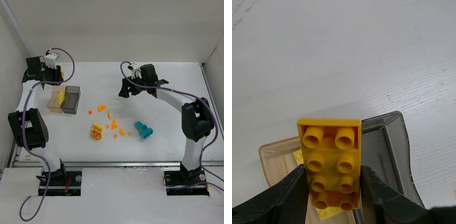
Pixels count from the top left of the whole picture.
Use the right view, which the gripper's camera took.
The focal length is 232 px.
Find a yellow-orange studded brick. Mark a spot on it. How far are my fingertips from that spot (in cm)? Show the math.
Where the fingertips would meet: at (333, 169), depth ≈ 14.9 cm
Yellow-orange studded brick: at (329, 144), depth ≈ 12.0 cm
Ahead = object depth − fingertip depth = 12.0 − 14.9 = -2.9 cm
Right of the fingertips ≈ -0.1 cm
Down from the fingertips ≈ -1.6 cm
Total distance = √(ahead² + right² + down²) = √((-2.9)² + (-0.1)² + (-1.6)²) = 3.3 cm
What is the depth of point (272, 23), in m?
0.319
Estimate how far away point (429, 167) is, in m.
0.318
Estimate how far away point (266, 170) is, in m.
0.248
